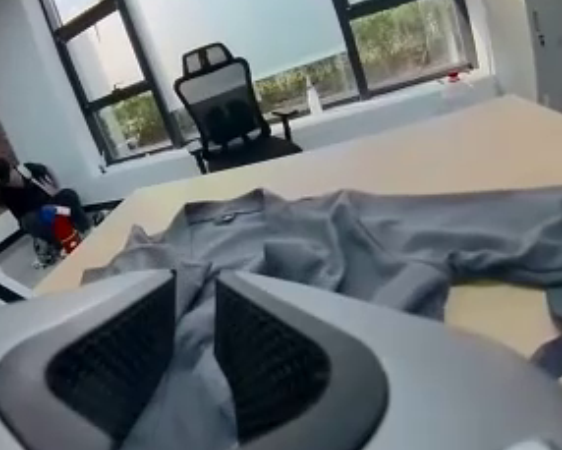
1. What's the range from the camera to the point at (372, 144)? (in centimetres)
60.7 cm.
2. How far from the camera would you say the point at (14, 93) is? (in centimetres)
198.1 cm.
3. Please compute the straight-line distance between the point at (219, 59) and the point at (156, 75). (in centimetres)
88.4 cm.
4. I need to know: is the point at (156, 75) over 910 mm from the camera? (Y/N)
Y.
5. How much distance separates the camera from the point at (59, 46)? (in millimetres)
1913 mm.
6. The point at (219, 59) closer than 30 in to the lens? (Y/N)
N.
